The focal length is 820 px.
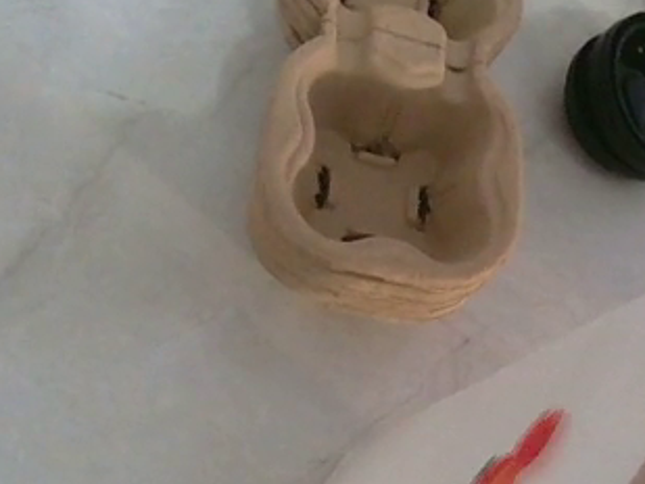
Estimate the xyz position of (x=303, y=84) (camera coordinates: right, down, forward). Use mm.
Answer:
(-7, -62, 338)

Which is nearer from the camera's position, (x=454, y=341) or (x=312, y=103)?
(x=312, y=103)

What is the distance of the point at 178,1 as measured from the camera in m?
0.434

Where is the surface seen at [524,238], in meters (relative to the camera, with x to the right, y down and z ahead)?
(0.109, -0.002, 0.434)

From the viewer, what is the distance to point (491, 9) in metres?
0.378

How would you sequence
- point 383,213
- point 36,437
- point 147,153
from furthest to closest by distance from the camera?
point 147,153, point 383,213, point 36,437

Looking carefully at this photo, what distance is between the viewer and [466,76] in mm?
364

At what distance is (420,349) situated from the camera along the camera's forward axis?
0.390 metres

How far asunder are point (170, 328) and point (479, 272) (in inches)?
5.37

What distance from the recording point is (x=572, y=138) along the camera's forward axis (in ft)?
1.549

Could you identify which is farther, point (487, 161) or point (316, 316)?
point (316, 316)

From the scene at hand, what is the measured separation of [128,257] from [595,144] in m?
0.254

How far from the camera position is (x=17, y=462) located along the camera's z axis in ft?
1.063

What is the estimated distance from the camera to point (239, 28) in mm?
437

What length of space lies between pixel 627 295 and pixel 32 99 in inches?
12.34

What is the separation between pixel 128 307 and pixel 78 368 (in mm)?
33

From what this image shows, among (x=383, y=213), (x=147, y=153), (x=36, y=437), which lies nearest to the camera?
(x=36, y=437)

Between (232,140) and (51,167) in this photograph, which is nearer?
(51,167)

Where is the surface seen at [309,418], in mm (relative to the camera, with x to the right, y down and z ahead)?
(-5, 78, 362)

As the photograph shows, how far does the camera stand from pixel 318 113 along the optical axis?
362 mm

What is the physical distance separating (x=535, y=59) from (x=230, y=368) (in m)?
0.265

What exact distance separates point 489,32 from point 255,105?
121mm

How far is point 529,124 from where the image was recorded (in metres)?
0.467
